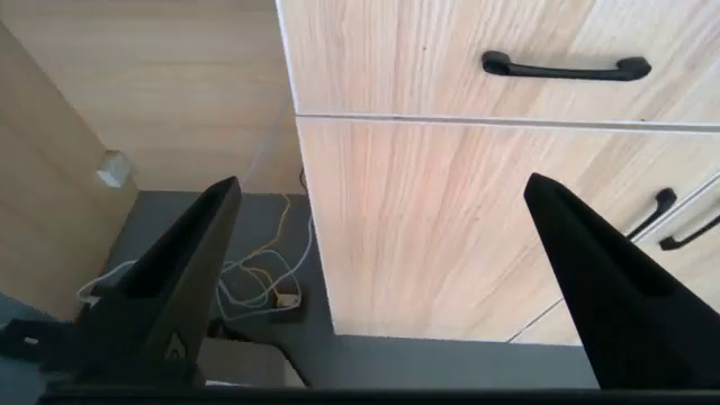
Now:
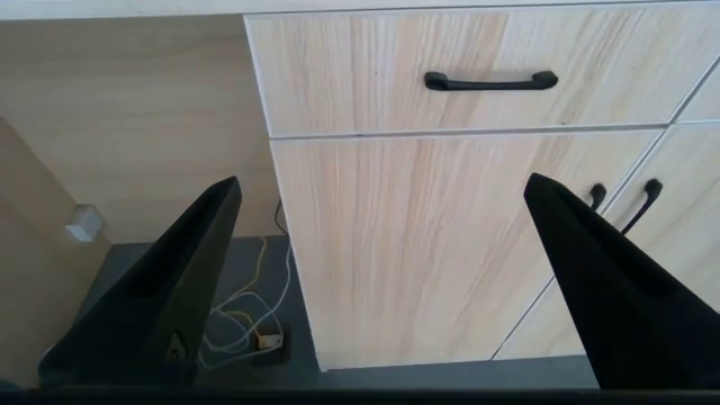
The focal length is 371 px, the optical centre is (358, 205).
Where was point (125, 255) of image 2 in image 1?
[152, 204]
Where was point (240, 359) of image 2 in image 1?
[258, 314]
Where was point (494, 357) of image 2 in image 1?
[512, 340]
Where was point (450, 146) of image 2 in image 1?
[501, 136]
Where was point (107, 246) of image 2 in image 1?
[135, 193]
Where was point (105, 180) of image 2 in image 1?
[132, 128]
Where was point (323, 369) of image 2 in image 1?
[338, 333]
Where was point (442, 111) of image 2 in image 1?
[497, 98]
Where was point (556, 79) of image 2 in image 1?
[648, 68]
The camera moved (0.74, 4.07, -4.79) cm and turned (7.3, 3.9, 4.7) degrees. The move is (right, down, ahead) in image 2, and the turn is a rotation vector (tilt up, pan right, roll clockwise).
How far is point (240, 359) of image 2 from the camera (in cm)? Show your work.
In image 1: (258, 314)
Lens distortion: small
With the camera's turn undone = (258, 314) rotated by (-7.3, -3.9, -4.7) degrees = (237, 380)
Disparity in y = 380 - 359 = 21 px
Pixels from centre = 380 - 205 = 175 px
Depth = (focal length * move down - pixels from centre * move ahead) / disparity = (371 * 4.07 - 175 * (-4.79)) / 21 = (1509.97 - (-838.25)) / 21 = 2348.22 / 21 = 111.8 cm
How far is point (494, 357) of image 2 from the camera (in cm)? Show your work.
In image 1: (512, 340)
Lens distortion: small
With the camera's turn undone = (512, 340) rotated by (-7.3, -3.9, -4.7) degrees = (503, 379)
Disparity in y = 379 - 357 = 22 px
Pixels from centre = 379 - 205 = 174 px
Depth = (focal length * move down - pixels from centre * move ahead) / disparity = (371 * 4.07 - 174 * (-4.79)) / 22 = (1509.97 - (-833.46)) / 22 = 2343.43 / 22 = 106.5 cm
